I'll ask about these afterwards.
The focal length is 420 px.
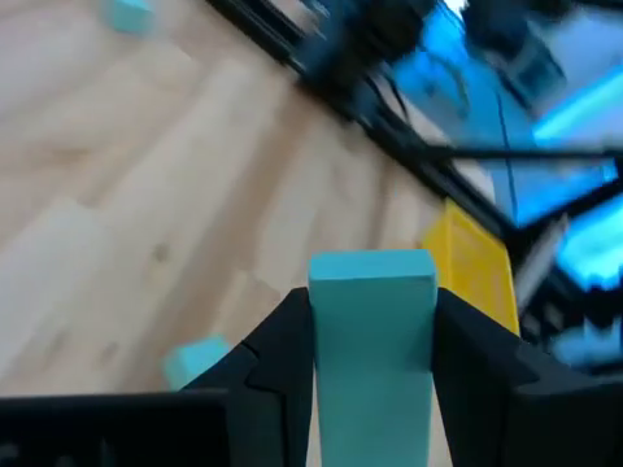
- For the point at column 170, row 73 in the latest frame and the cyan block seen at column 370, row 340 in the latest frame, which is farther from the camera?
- the point at column 170, row 73 in the latest frame
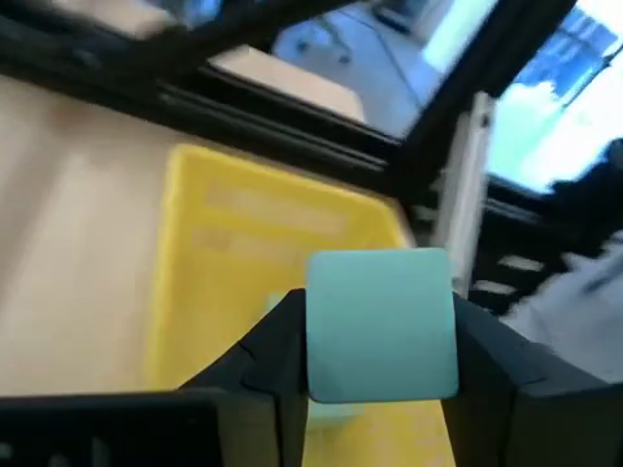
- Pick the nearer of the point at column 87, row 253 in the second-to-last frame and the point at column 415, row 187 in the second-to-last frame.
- the point at column 87, row 253 in the second-to-last frame
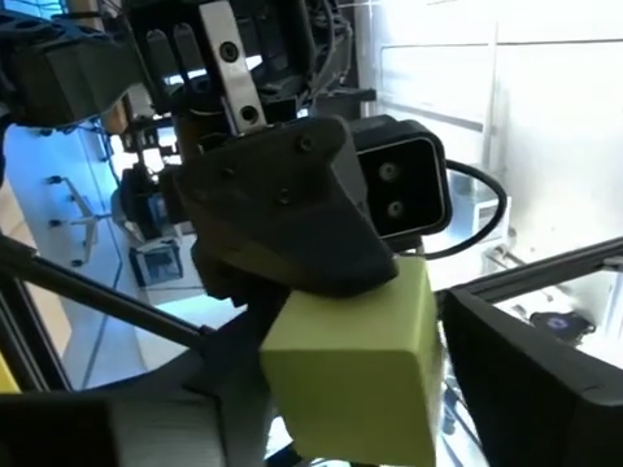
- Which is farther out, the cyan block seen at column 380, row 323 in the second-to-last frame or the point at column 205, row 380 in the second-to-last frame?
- the cyan block seen at column 380, row 323 in the second-to-last frame
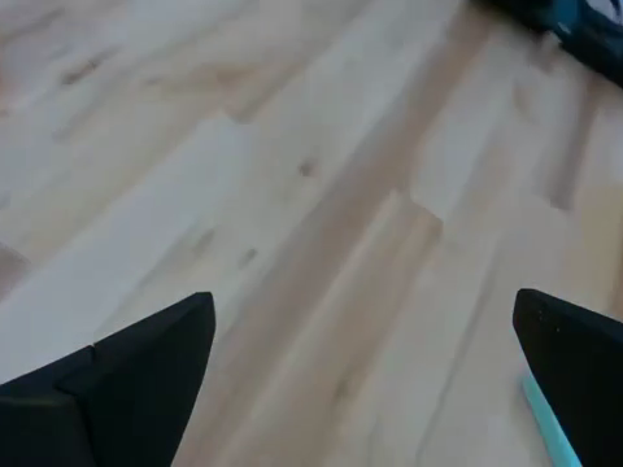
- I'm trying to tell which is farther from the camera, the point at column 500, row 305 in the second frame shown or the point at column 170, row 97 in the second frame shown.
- the point at column 500, row 305 in the second frame shown
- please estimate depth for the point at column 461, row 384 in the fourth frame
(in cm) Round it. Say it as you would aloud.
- twenty-five centimetres
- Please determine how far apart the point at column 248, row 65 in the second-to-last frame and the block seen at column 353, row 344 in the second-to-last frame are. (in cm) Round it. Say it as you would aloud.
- eleven centimetres
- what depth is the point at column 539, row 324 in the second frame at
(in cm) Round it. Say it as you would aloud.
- one hundred seventy-one centimetres
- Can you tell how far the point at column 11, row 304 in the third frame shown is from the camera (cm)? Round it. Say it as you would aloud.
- forty-five centimetres
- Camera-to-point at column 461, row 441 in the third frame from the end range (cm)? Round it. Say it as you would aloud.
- eight centimetres
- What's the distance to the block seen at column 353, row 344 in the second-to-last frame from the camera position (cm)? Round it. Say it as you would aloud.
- seven centimetres
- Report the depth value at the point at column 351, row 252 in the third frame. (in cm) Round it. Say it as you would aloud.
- nine centimetres
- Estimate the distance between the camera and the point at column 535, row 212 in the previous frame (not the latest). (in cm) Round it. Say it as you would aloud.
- three hundred eight centimetres
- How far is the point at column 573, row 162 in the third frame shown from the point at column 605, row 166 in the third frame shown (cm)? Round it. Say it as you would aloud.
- twenty-three centimetres
